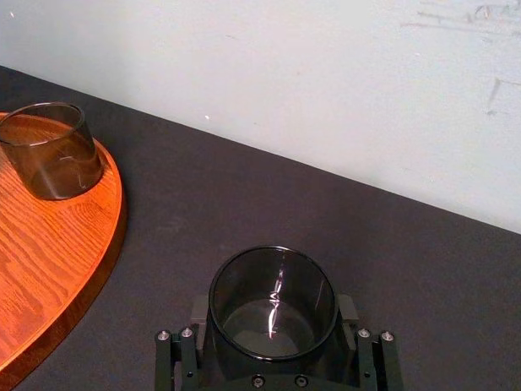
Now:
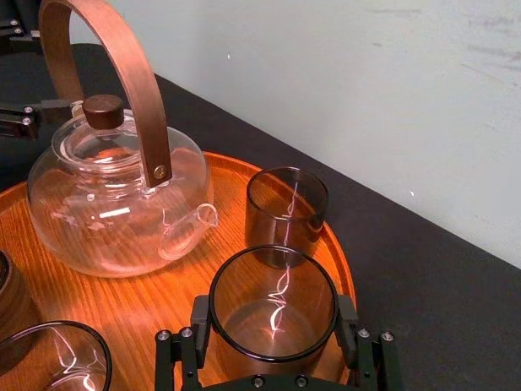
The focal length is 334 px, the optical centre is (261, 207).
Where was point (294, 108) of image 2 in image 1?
[87, 58]
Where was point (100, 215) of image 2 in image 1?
out of view
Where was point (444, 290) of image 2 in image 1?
[220, 188]
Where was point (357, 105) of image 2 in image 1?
[133, 42]
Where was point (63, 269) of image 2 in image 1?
out of view
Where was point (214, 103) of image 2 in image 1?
[18, 70]
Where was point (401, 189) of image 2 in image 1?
[196, 115]
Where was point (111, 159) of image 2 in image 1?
out of view
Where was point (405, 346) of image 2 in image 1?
[173, 237]
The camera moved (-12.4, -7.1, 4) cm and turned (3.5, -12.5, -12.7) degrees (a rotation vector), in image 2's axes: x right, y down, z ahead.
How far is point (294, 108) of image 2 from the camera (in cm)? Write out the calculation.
Same point in image 1: (87, 58)
Lens distortion: small
With the camera's turn undone = (87, 58) rotated by (-3.5, 12.5, 12.7) degrees = (204, 68)
Disparity in x = 204 - 294 = -90 px
Pixels from centre = 204 - 261 = -57 px
Depth = (focal length × move right - pixels from centre × move ahead) / disparity = (334 × (-12.4) - (-57) × 4) / (-90) = (-4141.6 - (-228)) / (-90) = -3913.6 / (-90) = 43.5 cm
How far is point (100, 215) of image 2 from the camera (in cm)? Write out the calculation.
Same point in image 1: out of view, so can't triangulate
Depth ≈ 22.6 cm
